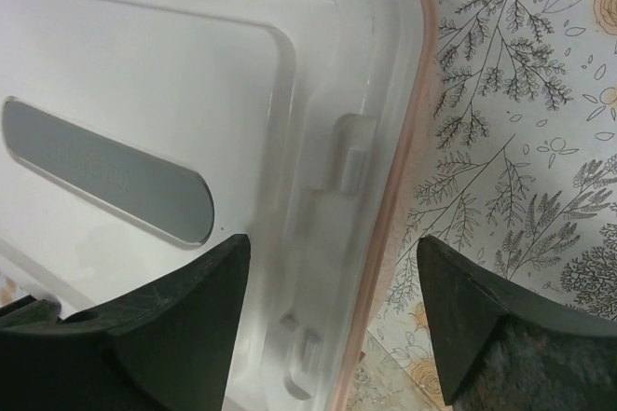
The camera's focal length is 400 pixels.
Imagine wiping the image blank with a sideways stroke beginning at the left border. Does the lid at (185,94) vanish ahead of the centre point?

Yes.

Is the part of the floral-print table cover at (571,191) lost if only the left half of the frame is kept?

Yes.

